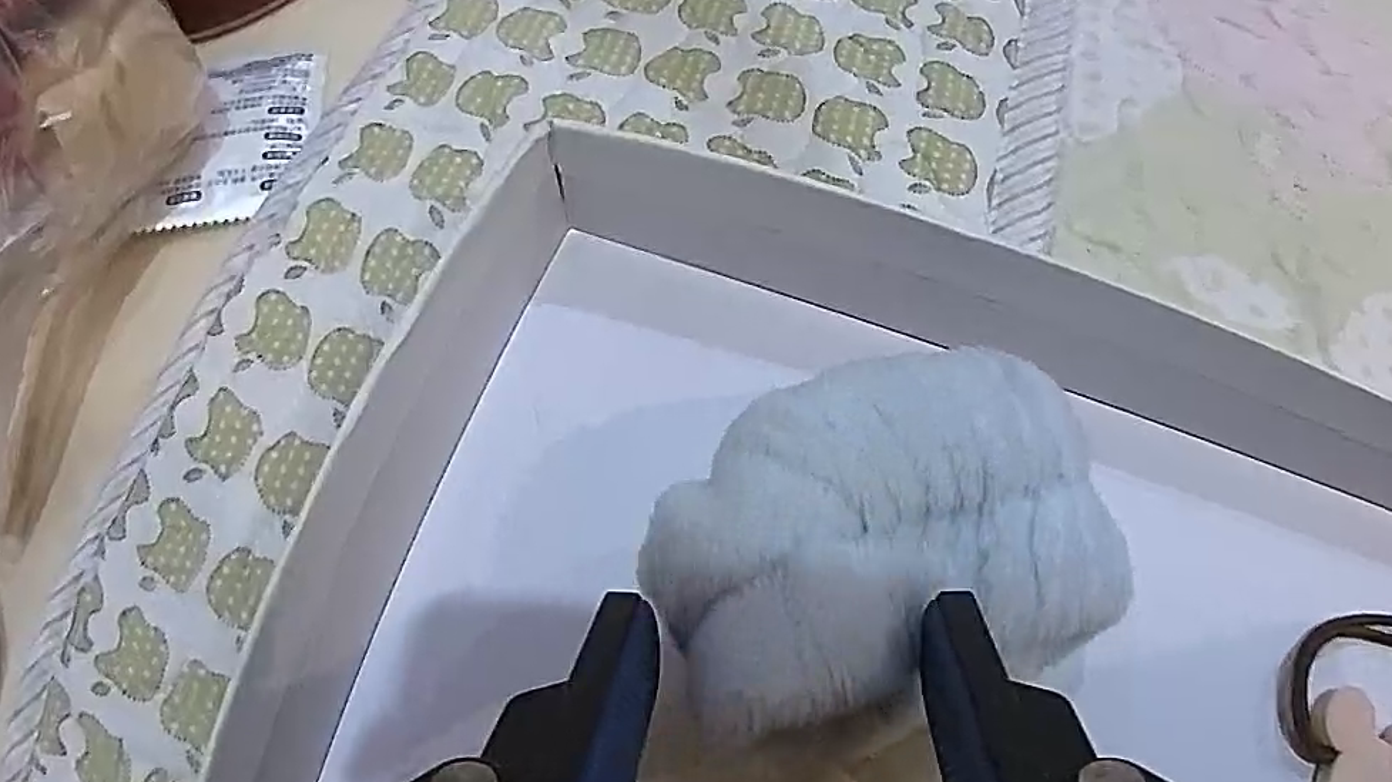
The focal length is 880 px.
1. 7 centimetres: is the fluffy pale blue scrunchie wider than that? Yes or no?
no
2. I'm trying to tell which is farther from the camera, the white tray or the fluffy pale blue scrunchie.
It would be the white tray.
